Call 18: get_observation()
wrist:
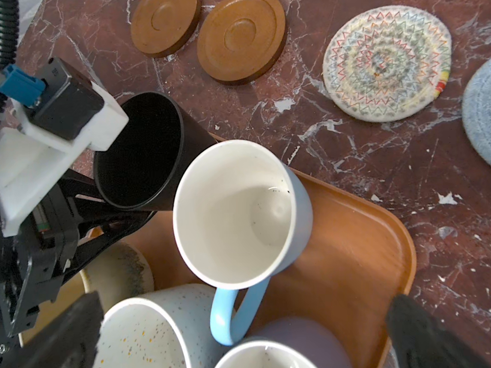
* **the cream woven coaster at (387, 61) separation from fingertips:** 0.24 m
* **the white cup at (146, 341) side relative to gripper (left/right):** Left
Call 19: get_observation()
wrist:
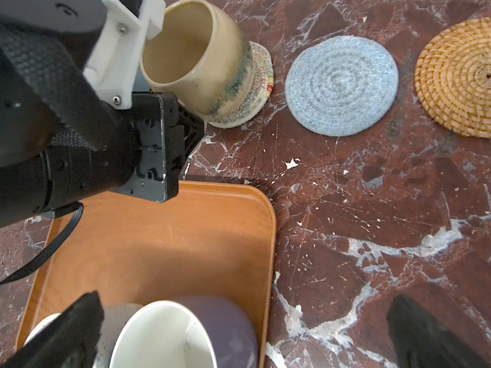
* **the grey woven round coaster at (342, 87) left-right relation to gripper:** Right
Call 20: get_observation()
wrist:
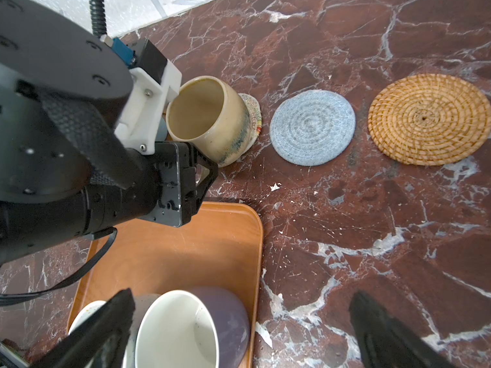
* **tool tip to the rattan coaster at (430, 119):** 0.27 m
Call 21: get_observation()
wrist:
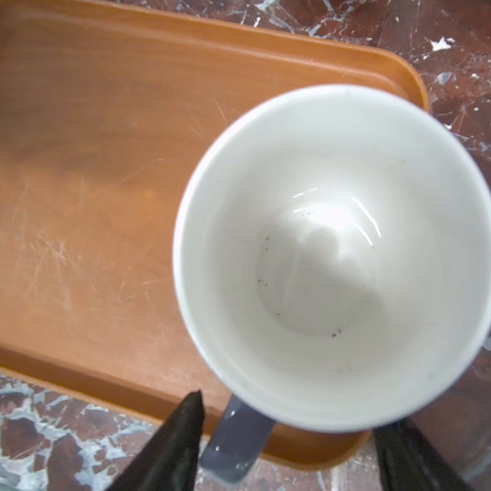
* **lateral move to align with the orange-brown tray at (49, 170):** Left by 0.15 m
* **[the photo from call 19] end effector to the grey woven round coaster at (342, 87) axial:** 0.22 m
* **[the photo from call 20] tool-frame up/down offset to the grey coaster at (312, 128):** Up by 0.01 m
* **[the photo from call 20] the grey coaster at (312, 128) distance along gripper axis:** 0.22 m
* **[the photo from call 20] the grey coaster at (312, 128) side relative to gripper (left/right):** Right
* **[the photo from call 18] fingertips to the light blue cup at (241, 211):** 0.17 m
